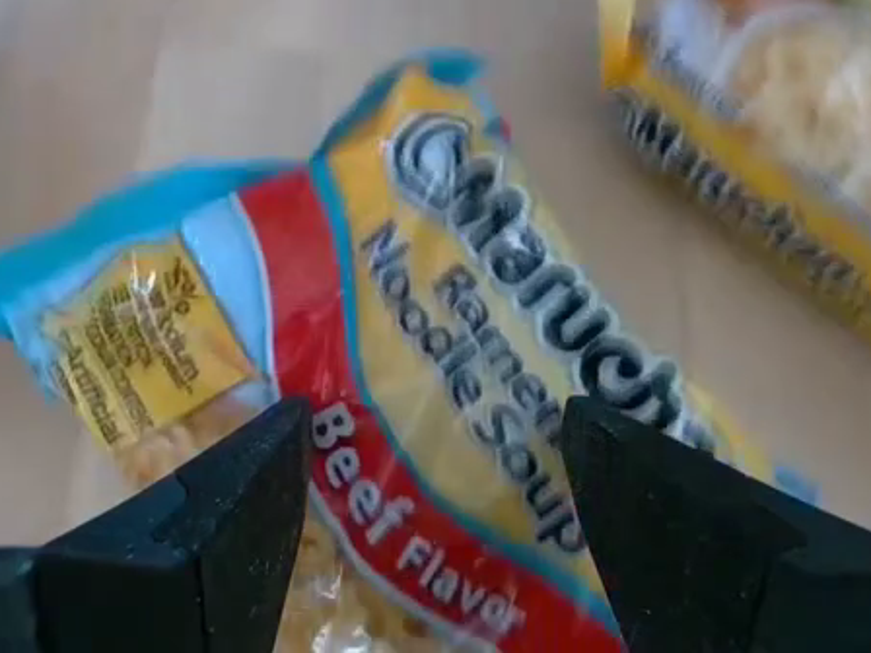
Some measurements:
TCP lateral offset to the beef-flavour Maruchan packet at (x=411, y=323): Left by 4 millimeters.
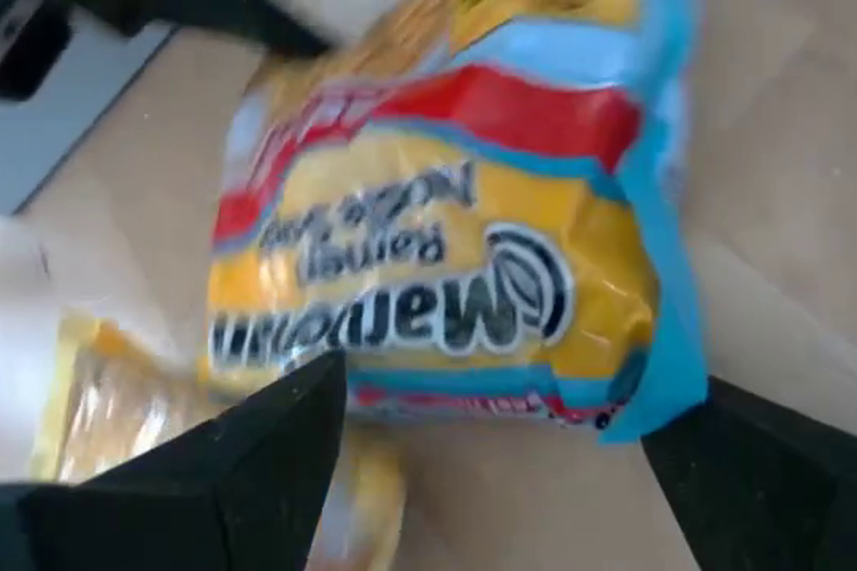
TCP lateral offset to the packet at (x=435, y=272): Left by 13 millimeters.
